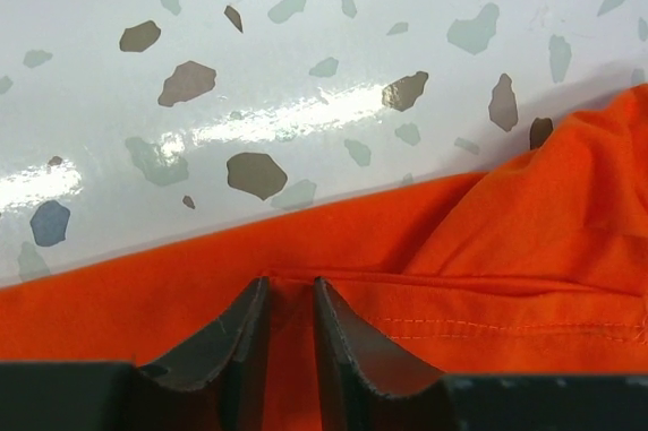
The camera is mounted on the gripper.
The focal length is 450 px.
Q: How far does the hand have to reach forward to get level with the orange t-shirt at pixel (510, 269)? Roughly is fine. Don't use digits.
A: Nine millimetres.
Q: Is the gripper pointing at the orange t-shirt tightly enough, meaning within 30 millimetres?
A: No.
